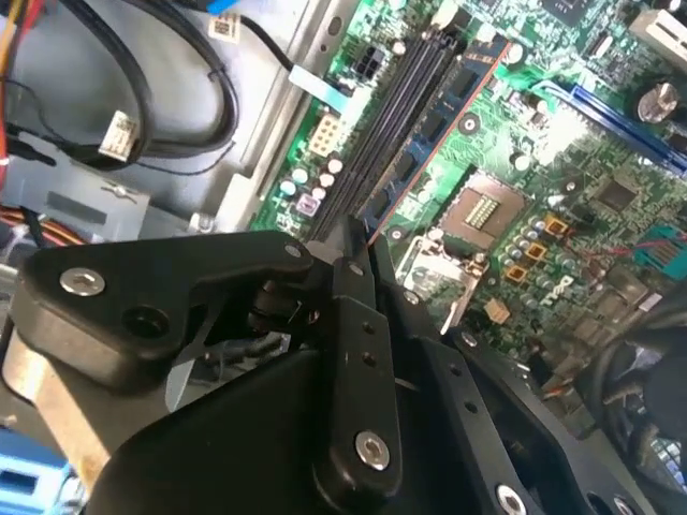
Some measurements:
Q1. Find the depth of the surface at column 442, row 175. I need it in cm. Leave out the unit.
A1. 24

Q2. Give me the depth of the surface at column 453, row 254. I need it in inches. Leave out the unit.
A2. 10

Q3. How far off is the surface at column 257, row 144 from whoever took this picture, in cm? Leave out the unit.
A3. 24

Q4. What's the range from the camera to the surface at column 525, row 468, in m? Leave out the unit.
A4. 0.09

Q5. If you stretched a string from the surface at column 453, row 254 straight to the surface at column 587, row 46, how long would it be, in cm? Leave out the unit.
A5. 13

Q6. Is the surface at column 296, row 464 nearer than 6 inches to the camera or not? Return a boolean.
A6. true

